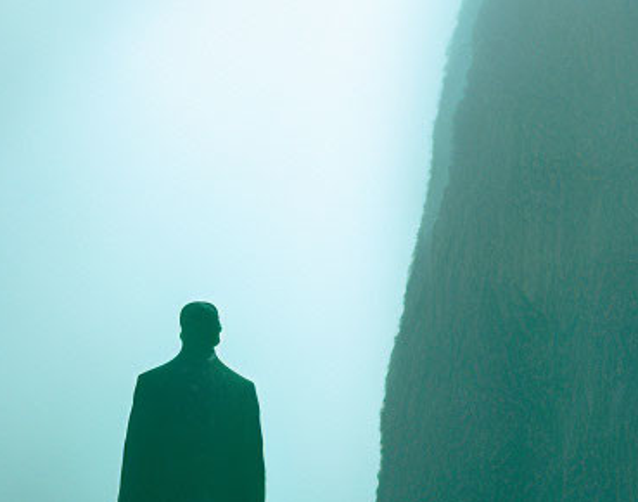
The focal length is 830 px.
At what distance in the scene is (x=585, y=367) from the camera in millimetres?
6837

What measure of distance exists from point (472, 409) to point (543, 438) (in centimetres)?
61

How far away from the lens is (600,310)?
6995mm

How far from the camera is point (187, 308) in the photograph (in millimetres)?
4901

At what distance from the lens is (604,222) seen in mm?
7247

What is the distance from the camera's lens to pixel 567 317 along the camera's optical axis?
7092mm

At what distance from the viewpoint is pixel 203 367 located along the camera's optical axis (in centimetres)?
482

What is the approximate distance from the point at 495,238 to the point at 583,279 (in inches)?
33.3

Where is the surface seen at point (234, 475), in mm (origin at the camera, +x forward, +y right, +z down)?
(4735, -499, 1319)

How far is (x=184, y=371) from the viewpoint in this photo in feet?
15.7

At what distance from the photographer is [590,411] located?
668 centimetres

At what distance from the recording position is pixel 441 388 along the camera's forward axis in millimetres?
7491

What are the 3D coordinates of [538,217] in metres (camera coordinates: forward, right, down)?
(7.49, 1.77, -0.23)

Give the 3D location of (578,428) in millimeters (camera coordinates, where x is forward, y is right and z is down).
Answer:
(6659, 1940, 1392)
